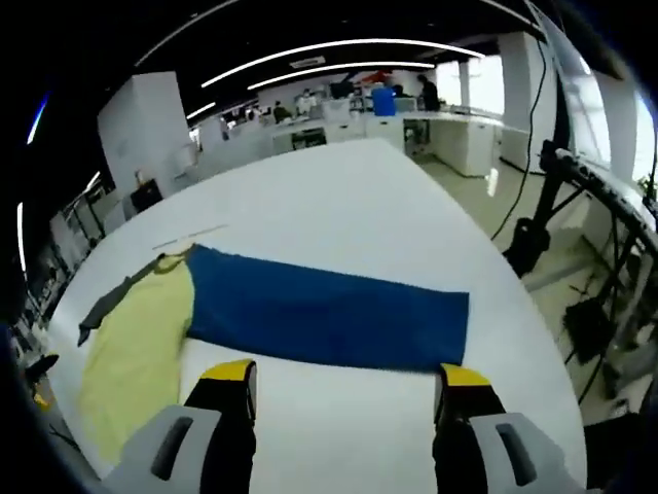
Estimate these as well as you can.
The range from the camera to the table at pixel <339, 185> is 45.8 cm.
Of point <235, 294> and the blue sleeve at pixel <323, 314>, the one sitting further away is point <235, 294>.
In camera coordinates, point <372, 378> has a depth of 15.7 cm.
